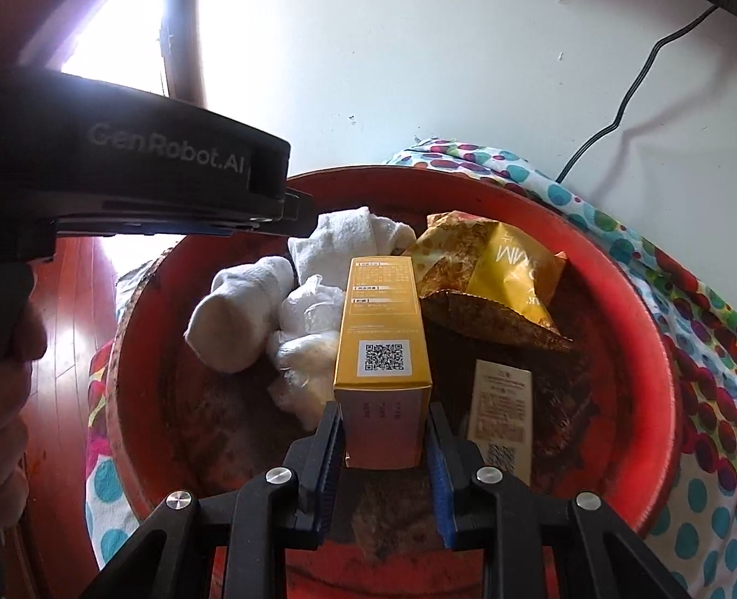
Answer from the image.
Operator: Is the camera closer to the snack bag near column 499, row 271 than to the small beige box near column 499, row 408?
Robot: Nope
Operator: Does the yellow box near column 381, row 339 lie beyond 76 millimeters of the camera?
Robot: Yep
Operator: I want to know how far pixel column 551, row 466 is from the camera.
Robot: Roughly 134 millimeters
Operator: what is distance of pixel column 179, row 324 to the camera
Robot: Roughly 190 millimeters
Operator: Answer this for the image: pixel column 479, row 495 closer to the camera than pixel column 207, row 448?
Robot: Yep
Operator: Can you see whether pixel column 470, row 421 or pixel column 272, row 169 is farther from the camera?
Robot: Pixel column 470, row 421
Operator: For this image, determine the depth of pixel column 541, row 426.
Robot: Roughly 150 millimeters
